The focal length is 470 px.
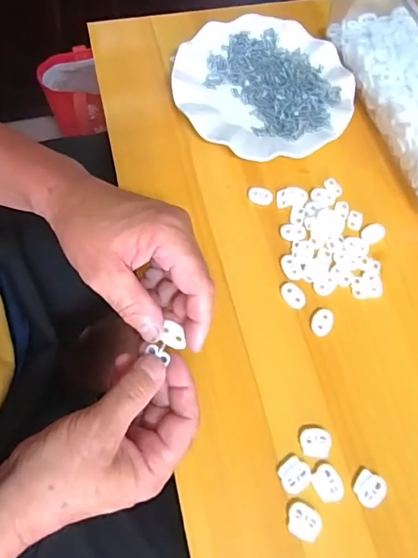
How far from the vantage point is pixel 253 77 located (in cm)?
47.9

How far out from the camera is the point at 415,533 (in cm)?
36.3

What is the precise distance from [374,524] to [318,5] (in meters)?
0.533

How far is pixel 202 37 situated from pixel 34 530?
453 mm

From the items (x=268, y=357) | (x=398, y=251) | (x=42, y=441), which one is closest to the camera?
(x=42, y=441)

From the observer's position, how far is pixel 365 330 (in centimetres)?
40.8

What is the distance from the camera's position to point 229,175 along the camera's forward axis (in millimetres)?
452

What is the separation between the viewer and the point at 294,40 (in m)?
0.496

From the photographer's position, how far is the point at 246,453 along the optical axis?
369 mm

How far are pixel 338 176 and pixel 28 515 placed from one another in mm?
371

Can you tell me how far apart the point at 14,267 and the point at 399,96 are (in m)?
0.409

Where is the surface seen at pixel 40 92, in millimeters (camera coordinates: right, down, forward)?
(-309, -344, 800)

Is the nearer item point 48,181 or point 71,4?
point 48,181

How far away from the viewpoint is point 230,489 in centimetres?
36.2

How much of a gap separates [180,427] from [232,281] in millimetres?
140

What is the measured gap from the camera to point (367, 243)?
1.425ft

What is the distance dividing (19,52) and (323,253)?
0.654m

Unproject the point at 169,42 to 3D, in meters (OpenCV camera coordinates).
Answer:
(-0.045, -0.266, 0.489)

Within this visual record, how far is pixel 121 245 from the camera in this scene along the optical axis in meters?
0.297

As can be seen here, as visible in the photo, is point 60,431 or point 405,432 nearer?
point 60,431

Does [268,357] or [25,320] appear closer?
[268,357]

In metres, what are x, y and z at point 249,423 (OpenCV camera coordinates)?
(0.028, 0.103, 0.376)

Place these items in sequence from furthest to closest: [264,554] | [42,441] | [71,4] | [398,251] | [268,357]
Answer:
[71,4] → [398,251] → [268,357] → [264,554] → [42,441]
